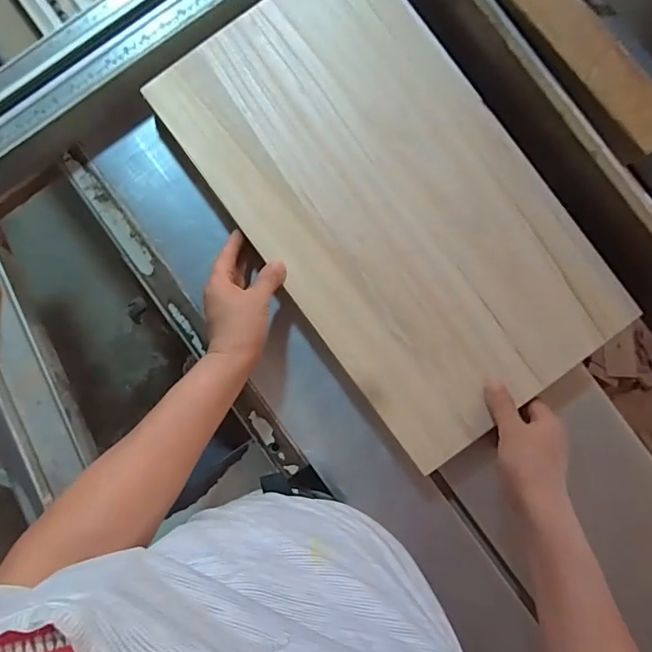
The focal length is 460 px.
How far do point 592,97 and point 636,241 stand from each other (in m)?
0.163

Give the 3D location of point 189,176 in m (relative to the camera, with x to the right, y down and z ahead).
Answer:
(-0.180, -0.194, 0.589)

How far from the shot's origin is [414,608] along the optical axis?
0.346m

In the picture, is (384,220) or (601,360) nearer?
(384,220)

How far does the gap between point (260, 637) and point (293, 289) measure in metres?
0.364

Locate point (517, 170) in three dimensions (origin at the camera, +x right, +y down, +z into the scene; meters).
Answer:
(0.217, -0.180, 0.565)

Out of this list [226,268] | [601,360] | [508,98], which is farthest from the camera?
[601,360]

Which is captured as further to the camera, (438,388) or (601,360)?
(601,360)

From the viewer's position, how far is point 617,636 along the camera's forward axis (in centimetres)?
41.6

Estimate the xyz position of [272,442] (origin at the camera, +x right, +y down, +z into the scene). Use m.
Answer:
(-0.071, 0.149, 0.586)

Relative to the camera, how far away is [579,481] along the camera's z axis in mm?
678

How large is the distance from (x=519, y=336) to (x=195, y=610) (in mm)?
454

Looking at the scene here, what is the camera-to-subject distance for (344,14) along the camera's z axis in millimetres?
561

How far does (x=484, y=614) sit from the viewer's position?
0.565 metres

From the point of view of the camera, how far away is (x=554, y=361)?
1.853 ft

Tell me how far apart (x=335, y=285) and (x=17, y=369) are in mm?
427

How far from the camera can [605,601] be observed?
17.00 inches

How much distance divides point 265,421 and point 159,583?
32.9 cm

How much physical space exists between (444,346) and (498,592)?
0.295 meters

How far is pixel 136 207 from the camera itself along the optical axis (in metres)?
0.586

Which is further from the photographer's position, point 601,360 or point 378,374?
point 601,360

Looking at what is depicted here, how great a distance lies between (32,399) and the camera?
1.826ft

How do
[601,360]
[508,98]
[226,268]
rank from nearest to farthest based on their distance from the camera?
1. [226,268]
2. [508,98]
3. [601,360]
